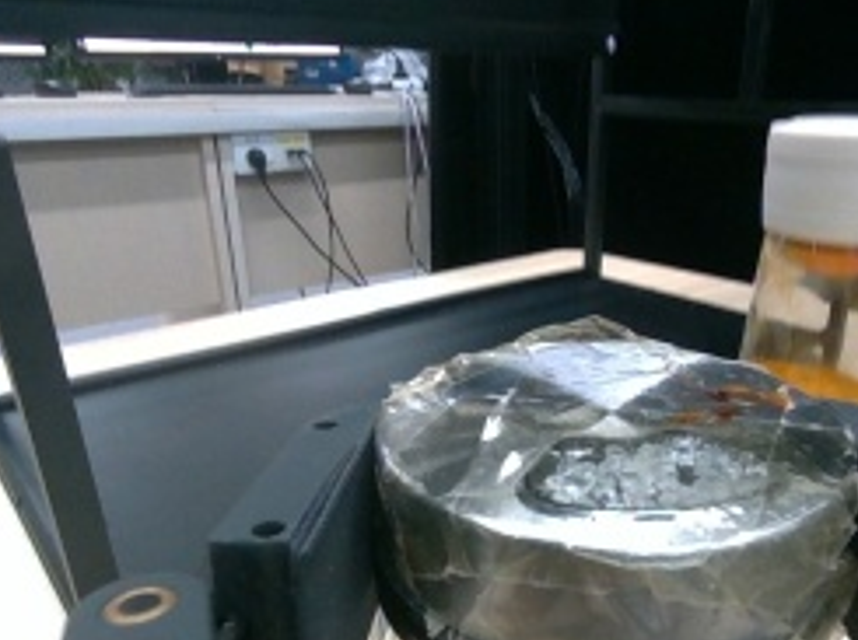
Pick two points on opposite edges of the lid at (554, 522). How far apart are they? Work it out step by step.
Physical size ≈ 5.0 cm
Edge pixels: (386, 515), (851, 537)
Size in the image = √((851 - 386)² + (537 - 515)²) = 466 px
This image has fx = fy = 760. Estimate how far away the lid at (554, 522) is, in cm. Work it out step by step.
Depth = focal length × physical size / size in the image = 760 × 5.0 / 466 = 8.2 cm
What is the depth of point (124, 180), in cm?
137.0
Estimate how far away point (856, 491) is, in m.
0.084
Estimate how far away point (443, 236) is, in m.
1.649
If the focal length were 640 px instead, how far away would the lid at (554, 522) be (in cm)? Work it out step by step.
Depth = focal length × physical size / size in the image = 640 × 5.0 / 466 = 6.9 cm
